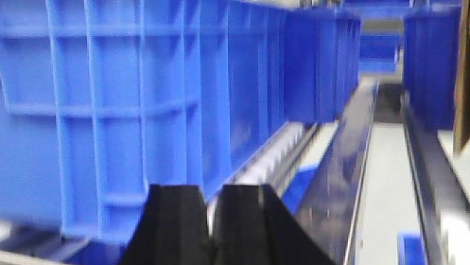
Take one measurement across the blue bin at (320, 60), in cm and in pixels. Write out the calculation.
Physical span ≈ 16.3 cm
Edges: (318, 122), (323, 8)
Apparent span = √((323 − 318)² + (122 − 8)²) = 114 px
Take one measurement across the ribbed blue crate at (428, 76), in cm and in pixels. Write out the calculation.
Physical span ≈ 16.1 cm
Edges: (426, 127), (433, 7)
Apparent span = √((433 − 426)² + (127 − 7)²) = 120 px
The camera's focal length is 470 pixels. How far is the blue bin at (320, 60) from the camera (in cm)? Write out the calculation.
Distance from the camera = focal length × physical span ÷ apparent span = 470 × 16.3 ÷ 114 = 67.2 cm
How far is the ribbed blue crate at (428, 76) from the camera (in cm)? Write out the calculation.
Distance from the camera = focal length × physical span ÷ apparent span = 470 × 16.1 ÷ 120 = 63.1 cm
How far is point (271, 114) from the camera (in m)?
0.582
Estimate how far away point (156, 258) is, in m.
0.084
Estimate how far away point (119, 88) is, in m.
0.287
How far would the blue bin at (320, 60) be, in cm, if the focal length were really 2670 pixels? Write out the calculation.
Distance from the camera = focal length × physical span ÷ apparent span = 2670 × 16.3 ÷ 114 = 381.8 cm
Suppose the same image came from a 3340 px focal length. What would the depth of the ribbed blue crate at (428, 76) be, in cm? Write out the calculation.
Distance from the camera = focal length × physical span ÷ apparent span = 3340 × 16.1 ÷ 120 = 448.1 cm
